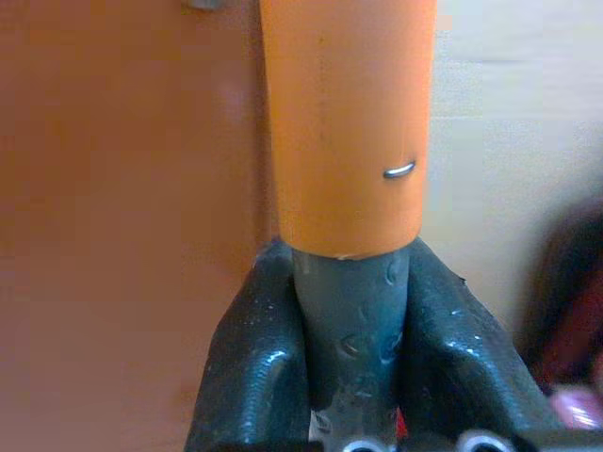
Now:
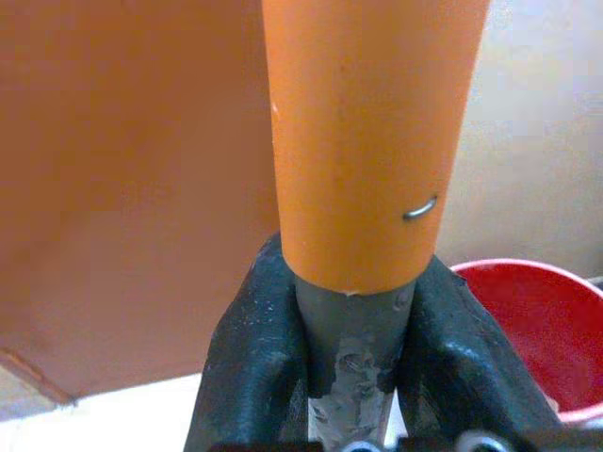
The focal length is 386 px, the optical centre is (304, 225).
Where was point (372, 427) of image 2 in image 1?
on the gripper
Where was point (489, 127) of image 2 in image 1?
hidden
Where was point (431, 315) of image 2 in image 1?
on the gripper
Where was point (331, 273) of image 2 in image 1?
moved
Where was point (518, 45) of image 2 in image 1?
hidden
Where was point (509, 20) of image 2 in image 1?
hidden
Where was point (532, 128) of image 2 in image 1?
hidden
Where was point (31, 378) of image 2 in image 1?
out of view
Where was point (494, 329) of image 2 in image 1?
on the gripper
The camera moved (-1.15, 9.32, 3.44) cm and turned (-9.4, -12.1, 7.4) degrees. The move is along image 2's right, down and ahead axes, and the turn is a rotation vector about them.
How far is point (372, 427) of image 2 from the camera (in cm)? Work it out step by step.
In image 1: it moves with the camera, so can't triangulate
Estimated depth ≈ 8.2 cm
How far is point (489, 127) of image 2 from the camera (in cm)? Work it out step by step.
In image 1: hidden, so can't triangulate
Estimated depth ≈ 57.6 cm
